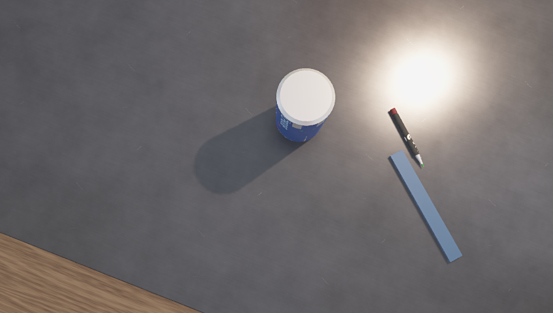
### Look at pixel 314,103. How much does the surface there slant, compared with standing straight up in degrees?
approx. 90 deg

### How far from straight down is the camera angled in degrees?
approx. 7 deg

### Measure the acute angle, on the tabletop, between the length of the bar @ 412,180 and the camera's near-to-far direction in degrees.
approx. 31 deg

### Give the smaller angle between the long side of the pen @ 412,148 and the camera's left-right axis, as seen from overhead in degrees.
approx. 64 deg

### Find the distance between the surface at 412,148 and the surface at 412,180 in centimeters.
approx. 4.5 cm

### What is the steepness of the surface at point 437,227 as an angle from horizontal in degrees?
approx. 0 deg

